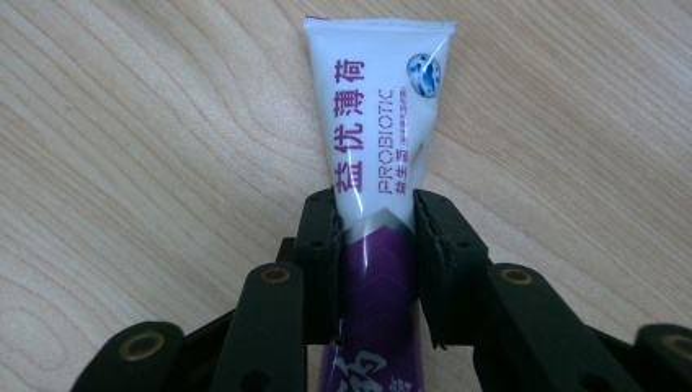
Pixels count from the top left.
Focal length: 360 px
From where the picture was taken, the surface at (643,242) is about 12 centimetres away.
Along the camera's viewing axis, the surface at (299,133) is 12 centimetres out.
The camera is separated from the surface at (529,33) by 12 centimetres.
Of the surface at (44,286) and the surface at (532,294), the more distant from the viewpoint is the surface at (44,286).
